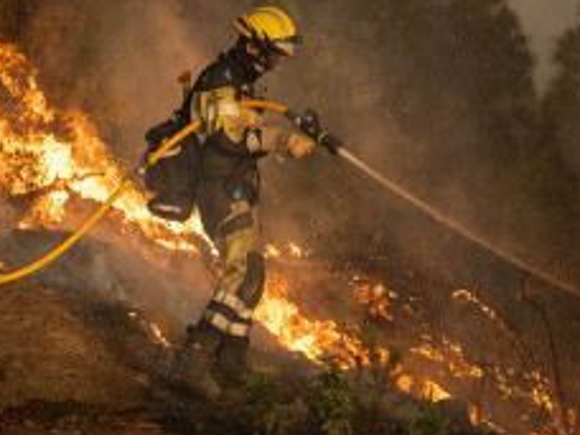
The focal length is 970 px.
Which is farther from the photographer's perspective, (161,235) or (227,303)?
(161,235)

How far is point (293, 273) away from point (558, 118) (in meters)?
3.77

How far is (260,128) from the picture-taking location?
7151mm

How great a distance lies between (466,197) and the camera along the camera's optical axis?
1345 cm

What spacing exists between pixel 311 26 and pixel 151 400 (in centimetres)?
1014

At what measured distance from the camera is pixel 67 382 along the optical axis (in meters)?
6.41

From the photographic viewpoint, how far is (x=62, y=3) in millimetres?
12606

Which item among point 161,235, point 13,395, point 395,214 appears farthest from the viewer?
point 395,214

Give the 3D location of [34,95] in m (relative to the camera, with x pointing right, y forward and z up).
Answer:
(-3.15, 11.68, 1.50)

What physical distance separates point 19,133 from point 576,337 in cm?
708

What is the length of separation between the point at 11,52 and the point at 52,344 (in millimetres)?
5816

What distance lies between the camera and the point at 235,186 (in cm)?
722

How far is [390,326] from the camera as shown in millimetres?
12337

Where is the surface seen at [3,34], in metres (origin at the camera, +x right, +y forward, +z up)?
(-3.57, 11.77, 2.28)

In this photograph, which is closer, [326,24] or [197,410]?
[197,410]

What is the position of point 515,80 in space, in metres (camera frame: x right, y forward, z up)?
(3.41, 15.14, 2.11)

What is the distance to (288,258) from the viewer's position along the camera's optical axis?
513 inches

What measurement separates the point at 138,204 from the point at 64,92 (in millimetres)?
1878

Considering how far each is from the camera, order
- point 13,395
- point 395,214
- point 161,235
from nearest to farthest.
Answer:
1. point 13,395
2. point 161,235
3. point 395,214

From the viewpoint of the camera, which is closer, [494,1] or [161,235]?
[161,235]

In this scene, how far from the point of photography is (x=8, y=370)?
643 cm

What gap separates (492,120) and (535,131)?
7.97ft

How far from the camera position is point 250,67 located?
7.26m
